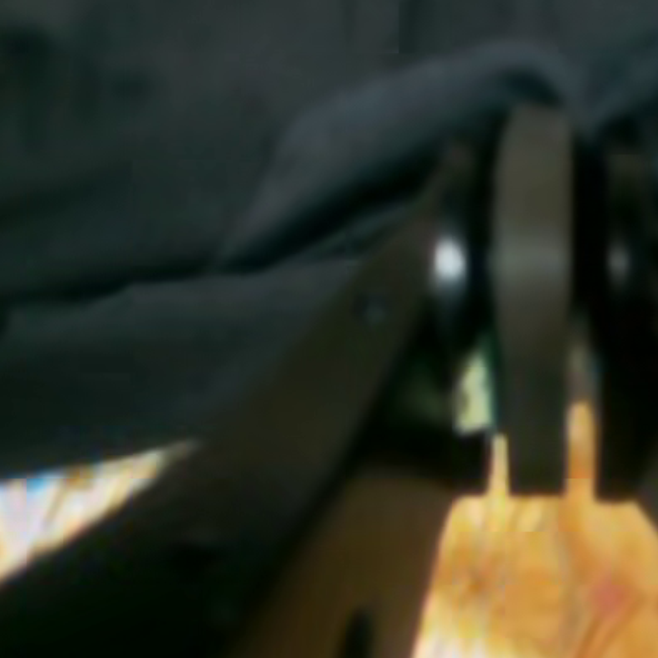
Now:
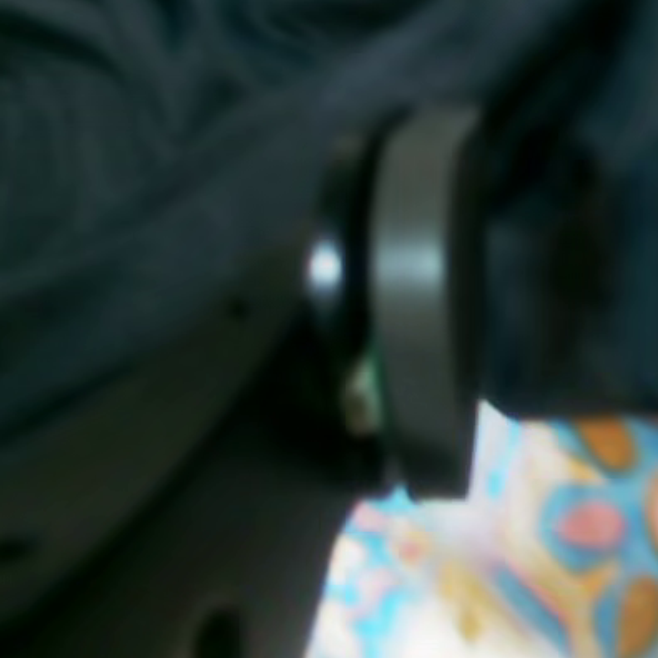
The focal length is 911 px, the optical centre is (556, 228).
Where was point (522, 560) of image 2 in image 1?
hidden
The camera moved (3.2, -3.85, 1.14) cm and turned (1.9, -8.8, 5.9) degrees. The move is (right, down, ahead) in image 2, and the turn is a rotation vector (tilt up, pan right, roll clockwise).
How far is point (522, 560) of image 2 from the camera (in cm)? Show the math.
In image 1: hidden, so can't triangulate
Depth by eye ~ 16.9 cm
